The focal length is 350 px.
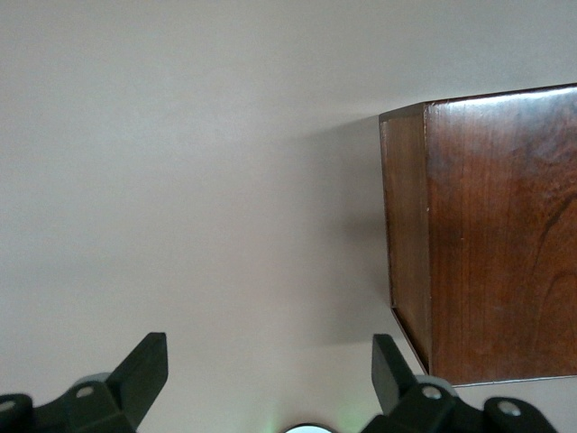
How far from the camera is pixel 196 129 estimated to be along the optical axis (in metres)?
0.579

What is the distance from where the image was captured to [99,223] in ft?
2.035

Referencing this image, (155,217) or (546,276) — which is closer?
(546,276)

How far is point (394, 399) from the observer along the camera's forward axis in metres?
0.116

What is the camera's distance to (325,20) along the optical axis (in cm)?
53.6

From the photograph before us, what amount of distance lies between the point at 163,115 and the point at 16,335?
52.0 cm

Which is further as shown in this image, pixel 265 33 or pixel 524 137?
pixel 265 33

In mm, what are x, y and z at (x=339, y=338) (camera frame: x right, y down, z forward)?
(91, 223, 657)

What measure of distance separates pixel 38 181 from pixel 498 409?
2.377 feet

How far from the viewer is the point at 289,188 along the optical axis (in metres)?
0.596

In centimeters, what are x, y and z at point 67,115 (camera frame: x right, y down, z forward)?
(-37.5, -17.5, 58.0)

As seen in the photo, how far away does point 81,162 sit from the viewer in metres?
0.597

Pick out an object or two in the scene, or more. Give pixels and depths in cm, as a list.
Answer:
- box (488, 235): 38.6 cm

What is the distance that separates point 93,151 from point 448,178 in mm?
557

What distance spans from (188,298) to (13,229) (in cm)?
33.7

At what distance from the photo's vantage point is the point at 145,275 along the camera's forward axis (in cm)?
64.0

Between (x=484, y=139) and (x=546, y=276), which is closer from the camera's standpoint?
(x=484, y=139)

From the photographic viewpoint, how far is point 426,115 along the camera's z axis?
360 millimetres
